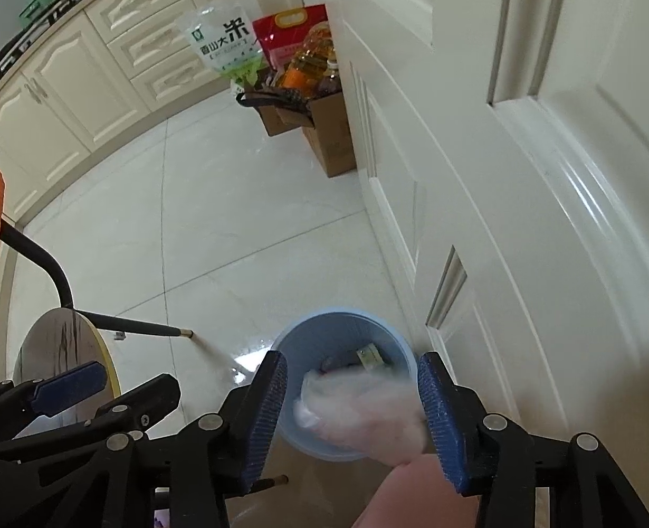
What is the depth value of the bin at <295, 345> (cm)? 56.7 centimeters.
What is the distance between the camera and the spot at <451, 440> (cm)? 7.4 centimeters.
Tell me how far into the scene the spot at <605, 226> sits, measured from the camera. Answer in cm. 8.2 centimeters.
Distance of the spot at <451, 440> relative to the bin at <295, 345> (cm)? 51.0 centimeters.
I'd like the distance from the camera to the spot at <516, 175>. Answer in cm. 12.9 centimeters.
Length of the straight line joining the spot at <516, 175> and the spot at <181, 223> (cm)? 112.5 centimeters.
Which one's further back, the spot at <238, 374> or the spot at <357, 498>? The spot at <238, 374>.
